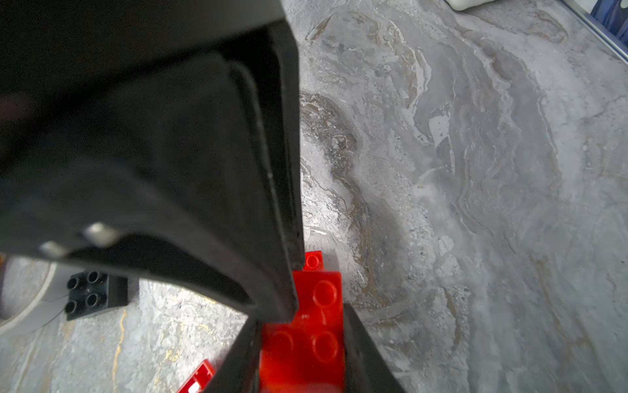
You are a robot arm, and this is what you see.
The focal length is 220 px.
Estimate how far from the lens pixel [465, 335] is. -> ~0.161 m.
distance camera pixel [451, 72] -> ~0.239 m.
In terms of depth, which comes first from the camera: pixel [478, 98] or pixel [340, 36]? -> Pixel [478, 98].
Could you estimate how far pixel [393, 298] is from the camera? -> ~0.171 m.
